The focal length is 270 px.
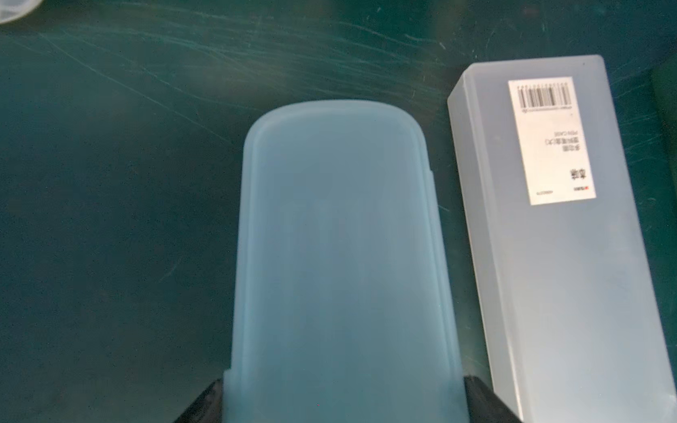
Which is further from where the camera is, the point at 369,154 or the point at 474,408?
the point at 369,154

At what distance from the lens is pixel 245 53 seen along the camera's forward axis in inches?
5.79

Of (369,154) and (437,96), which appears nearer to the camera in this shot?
(369,154)

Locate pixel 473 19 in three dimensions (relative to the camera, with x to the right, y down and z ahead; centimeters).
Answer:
(7.6, -10.1, 15.3)

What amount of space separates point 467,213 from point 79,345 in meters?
0.19

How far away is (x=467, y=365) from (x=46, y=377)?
190mm

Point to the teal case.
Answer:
(338, 260)

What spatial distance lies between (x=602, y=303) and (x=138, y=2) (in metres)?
0.26

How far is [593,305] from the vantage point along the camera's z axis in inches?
4.36

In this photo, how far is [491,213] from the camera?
0.12 meters

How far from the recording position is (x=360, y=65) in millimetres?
148

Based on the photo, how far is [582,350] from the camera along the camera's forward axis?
0.11 metres

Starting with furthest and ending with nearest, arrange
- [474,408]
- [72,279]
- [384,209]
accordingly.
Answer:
1. [72,279]
2. [384,209]
3. [474,408]

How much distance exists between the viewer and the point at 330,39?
149 mm

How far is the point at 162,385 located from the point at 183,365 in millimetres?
12

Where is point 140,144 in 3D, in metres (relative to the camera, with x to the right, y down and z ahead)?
(-0.096, -0.030, 0.140)

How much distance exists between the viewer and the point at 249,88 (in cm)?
14.5

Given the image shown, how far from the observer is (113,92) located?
143 millimetres
